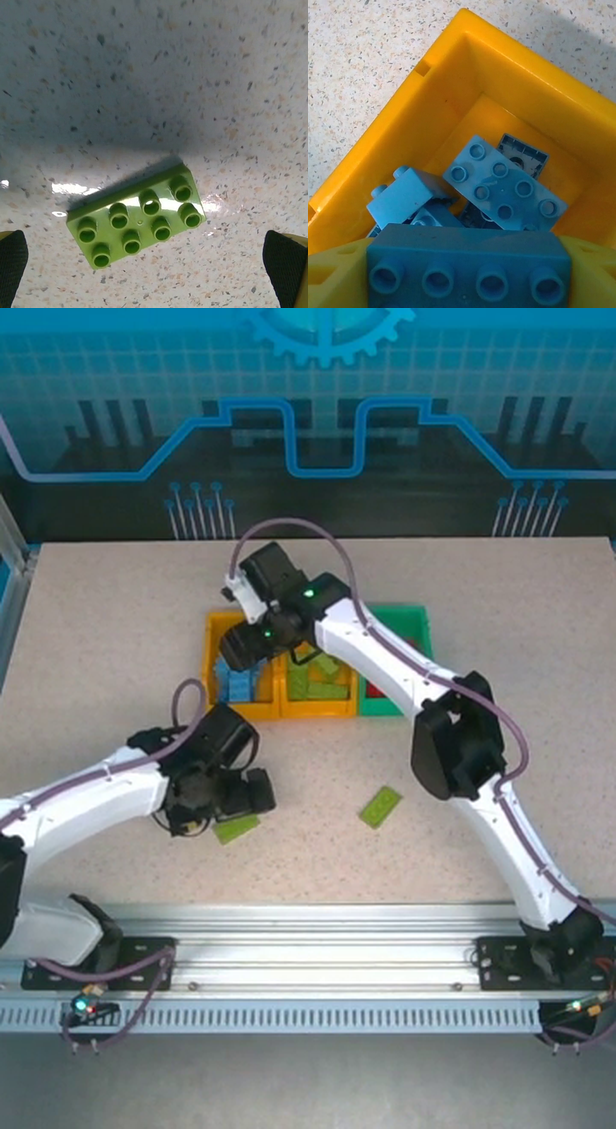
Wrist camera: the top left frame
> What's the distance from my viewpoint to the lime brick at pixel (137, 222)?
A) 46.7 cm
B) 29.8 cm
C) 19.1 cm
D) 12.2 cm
D
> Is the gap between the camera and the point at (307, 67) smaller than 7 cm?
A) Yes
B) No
B
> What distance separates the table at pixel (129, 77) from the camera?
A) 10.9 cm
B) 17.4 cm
A
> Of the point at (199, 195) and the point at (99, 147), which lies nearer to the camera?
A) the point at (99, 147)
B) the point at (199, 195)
A
